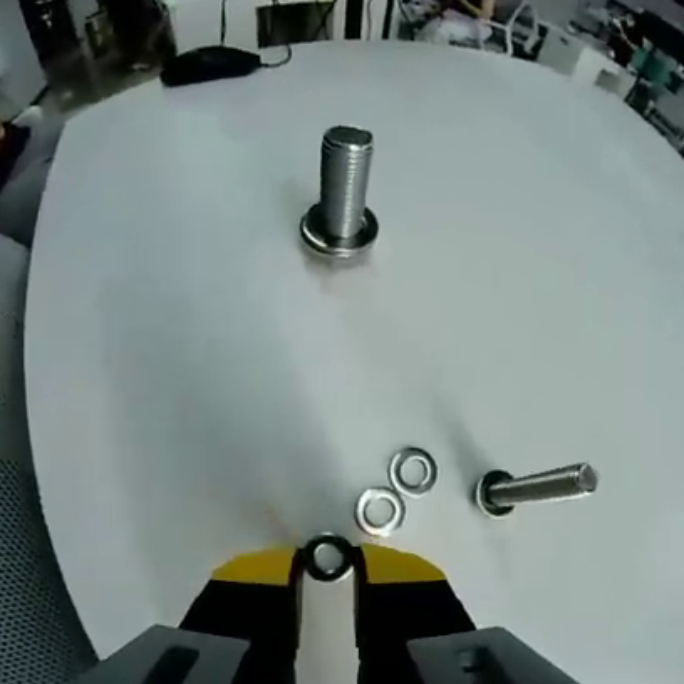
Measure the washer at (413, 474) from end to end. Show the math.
Physical size ≈ 1.9 cm
Endpoints: (413, 448), (413, 497)
Size in pixels = 497 − 448 = 49 px
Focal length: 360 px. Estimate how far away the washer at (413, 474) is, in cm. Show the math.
Depth = focal length × physical size / size in pixels = 360 × 1.9 / 49 = 14.0 cm
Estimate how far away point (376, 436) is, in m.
0.137
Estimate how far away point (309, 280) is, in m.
0.161
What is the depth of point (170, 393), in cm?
14.2
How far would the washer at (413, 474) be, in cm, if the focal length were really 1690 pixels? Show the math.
Depth = focal length × physical size / size in pixels = 1690 × 1.9 / 49 = 65.5 cm
